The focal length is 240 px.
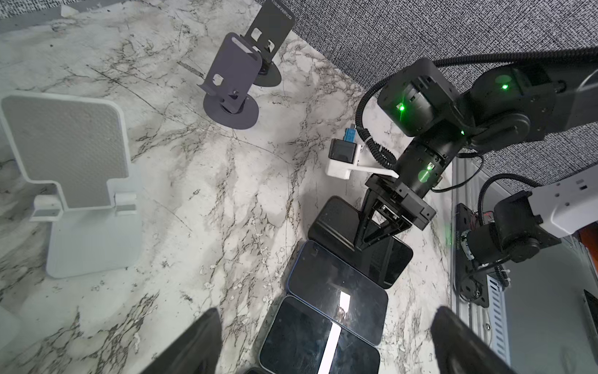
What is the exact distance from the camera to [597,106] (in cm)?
19.9

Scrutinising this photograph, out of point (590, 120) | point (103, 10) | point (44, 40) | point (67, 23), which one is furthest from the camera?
point (103, 10)

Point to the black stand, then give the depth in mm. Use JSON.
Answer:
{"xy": [274, 20], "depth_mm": 402}

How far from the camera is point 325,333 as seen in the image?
29.1 centimetres

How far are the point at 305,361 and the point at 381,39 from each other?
62.9 cm

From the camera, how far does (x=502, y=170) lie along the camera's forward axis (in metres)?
0.640

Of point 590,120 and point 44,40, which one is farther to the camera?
point 44,40

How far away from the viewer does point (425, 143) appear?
29.5 cm

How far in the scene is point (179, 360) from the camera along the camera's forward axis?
7.3 centimetres

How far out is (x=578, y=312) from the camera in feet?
1.677

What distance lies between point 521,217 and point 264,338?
422 millimetres

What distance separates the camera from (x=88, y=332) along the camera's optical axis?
23.3cm

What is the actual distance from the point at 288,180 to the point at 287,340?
198 mm

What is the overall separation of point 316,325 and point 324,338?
0.017 metres

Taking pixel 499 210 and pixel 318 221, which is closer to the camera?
pixel 318 221

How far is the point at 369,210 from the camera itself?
1.040ft

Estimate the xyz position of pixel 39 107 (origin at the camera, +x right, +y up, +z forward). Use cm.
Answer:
(-17.7, 5.1, 18.9)

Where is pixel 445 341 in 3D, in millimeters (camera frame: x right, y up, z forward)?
(49, -48, 77)
